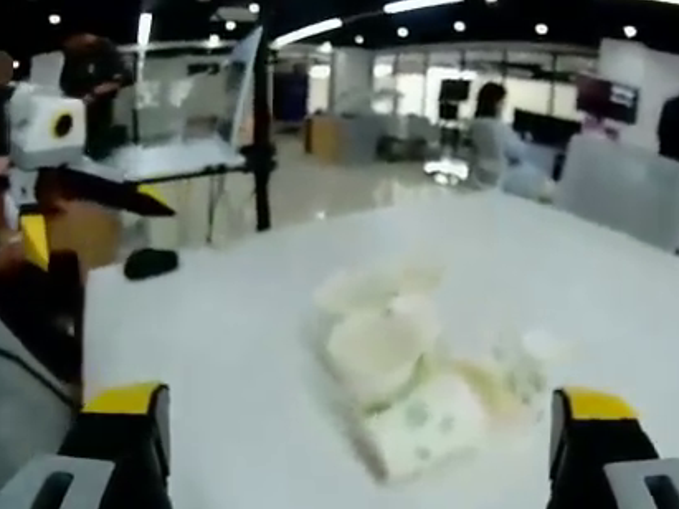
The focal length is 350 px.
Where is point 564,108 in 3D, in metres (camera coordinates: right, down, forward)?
(3.310, -2.135, 4.078)

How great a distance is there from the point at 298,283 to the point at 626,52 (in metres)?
5.286

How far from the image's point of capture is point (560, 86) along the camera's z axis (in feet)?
13.216

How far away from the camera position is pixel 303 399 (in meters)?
0.311

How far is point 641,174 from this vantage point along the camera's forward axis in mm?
721

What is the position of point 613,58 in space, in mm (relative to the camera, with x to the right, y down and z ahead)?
(3690, -2611, 3082)

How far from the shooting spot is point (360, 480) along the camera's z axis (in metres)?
0.230

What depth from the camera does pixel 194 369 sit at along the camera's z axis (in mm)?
335

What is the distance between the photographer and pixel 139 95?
4.594 m

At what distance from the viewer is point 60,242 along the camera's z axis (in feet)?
4.383

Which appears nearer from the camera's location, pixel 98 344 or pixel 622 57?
pixel 98 344

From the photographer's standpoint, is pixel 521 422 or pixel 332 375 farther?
pixel 332 375

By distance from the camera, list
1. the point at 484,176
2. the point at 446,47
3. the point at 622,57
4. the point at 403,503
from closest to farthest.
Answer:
1. the point at 403,503
2. the point at 484,176
3. the point at 622,57
4. the point at 446,47

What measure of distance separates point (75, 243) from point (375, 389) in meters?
1.802

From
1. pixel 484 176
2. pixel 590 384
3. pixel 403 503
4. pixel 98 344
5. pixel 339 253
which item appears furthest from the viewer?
pixel 484 176

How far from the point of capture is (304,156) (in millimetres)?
5495

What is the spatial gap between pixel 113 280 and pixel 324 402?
15.97 inches

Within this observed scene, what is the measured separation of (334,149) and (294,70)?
5.461 feet

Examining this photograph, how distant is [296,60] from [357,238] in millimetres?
5610

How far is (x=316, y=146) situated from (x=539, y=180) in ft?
12.838

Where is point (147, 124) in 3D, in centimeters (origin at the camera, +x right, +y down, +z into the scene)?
(-316.7, -206.9, 484.2)

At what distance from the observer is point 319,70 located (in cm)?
522.7

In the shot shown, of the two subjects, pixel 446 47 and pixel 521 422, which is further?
pixel 446 47
